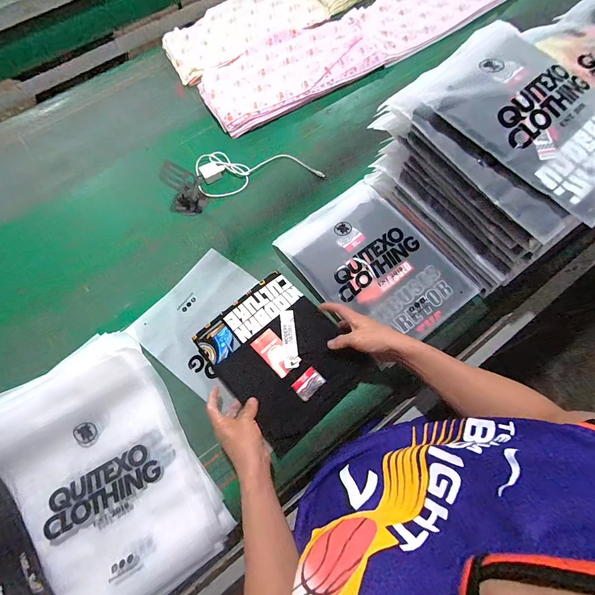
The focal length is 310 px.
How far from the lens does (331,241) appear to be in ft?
2.094

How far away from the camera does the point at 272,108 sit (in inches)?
32.12

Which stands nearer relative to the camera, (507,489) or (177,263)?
(507,489)

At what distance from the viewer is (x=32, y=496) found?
0.512 m

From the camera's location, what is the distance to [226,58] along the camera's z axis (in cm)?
91.2

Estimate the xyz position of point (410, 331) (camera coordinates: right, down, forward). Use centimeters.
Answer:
(20.7, 6.2, 56.9)

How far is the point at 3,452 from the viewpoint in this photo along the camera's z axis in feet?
1.678

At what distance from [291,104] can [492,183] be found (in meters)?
0.592

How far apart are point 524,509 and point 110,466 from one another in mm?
586

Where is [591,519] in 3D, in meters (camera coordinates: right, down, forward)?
(0.173, 0.131, 0.183)

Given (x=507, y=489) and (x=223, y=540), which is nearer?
(x=507, y=489)

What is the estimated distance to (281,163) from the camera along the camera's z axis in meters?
0.780

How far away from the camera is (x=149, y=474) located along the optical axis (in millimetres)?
523

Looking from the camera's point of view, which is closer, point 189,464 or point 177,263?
point 189,464

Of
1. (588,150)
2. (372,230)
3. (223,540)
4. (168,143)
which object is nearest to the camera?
(588,150)

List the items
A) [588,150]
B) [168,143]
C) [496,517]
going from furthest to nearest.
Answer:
[168,143] → [588,150] → [496,517]

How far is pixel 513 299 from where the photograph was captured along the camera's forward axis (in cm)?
62.8

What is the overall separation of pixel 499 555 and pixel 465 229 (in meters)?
0.514

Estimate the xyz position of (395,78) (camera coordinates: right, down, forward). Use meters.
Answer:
(0.269, -0.600, 0.854)

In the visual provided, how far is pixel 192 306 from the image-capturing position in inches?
25.88

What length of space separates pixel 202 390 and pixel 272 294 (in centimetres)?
22.7

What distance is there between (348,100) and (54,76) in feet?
3.154

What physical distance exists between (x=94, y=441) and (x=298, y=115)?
87.7 centimetres
